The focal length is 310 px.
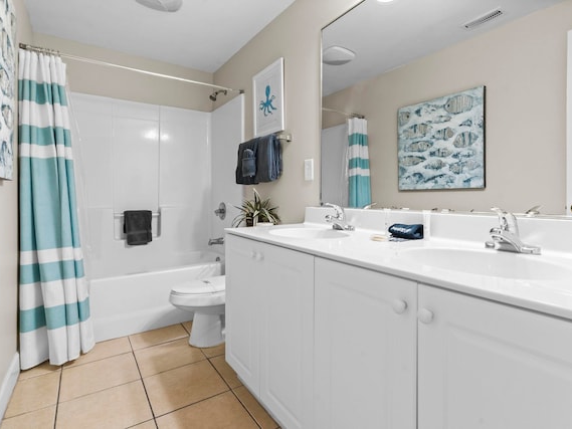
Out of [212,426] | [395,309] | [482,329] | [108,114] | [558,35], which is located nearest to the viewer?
[482,329]

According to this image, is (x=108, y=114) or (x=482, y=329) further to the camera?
(x=108, y=114)

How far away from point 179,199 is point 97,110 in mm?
1045

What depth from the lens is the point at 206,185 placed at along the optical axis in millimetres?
3366

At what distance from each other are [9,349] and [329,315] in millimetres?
1738

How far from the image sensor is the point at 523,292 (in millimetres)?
551

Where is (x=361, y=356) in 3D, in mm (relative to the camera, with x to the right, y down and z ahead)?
(210, 392, 853)

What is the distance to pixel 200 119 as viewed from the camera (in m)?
3.31

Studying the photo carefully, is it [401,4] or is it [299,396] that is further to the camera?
[401,4]

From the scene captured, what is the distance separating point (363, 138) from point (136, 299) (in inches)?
76.6

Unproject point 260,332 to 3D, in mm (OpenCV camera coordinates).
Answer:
(-107, 509, 1350)

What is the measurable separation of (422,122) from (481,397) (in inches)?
42.9

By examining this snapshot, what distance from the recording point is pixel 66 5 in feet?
7.20

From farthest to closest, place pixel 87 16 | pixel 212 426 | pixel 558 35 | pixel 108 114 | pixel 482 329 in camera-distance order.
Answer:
pixel 108 114 → pixel 87 16 → pixel 212 426 → pixel 558 35 → pixel 482 329

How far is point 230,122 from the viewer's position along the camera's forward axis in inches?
115

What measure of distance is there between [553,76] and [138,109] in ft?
10.0

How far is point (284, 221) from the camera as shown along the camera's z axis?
7.23ft

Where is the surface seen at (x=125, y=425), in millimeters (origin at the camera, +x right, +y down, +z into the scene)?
(-692, 911, 1368)

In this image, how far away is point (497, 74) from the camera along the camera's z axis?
3.55ft

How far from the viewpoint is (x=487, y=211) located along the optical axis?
44.1 inches

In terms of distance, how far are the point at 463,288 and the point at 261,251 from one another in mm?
862

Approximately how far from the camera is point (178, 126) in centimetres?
319

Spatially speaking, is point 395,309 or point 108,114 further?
point 108,114
